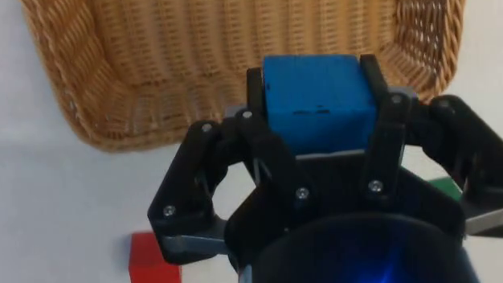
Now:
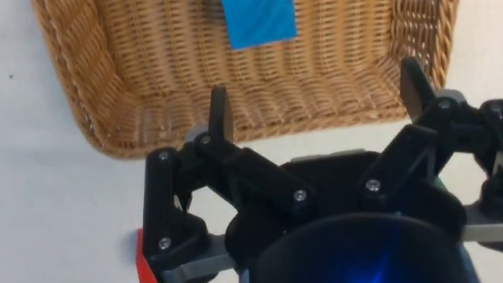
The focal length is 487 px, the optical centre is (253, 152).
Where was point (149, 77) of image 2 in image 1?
[140, 64]
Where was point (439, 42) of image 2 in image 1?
[448, 23]
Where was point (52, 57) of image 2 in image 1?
[33, 35]
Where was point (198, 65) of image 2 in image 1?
[192, 51]
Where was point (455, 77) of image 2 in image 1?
[467, 64]
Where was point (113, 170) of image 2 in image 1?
[104, 166]
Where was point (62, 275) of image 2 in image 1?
[51, 281]
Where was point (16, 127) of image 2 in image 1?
[0, 119]
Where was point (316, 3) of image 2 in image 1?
out of view
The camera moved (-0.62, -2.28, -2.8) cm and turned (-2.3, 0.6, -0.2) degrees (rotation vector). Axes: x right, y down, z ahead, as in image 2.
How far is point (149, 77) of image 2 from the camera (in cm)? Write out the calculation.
Match in image 1: (140, 64)
Lens distortion: small
With the camera's turn undone = (140, 64) rotated by (2.3, -0.6, 0.2) degrees = (134, 43)
Disparity in y = 43 − 77 = -34 px
Pixels from centre = 43 − 152 = -109 px
Depth = (focal length × move down − pixels from centre × move ahead) / disparity = (487 × (-2.28) − (-109) × (-2.8)) / (-34) = (-1110.36 − 305.2) / (-34) = -1415.56 / (-34) = 41.6 cm
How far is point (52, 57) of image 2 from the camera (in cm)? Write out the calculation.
Match in image 1: (33, 35)
Lens distortion: small
With the camera's turn undone = (33, 35) rotated by (2.3, -0.6, 0.2) degrees = (25, 13)
Disparity in y = 13 − 57 = -44 px
Pixels from centre = 13 − 152 = -139 px
Depth = (focal length × move down − pixels from centre × move ahead) / disparity = (487 × (-2.28) − (-139) × (-2.8)) / (-44) = (-1110.36 − 389.2) / (-44) = -1499.56 / (-44) = 34.1 cm
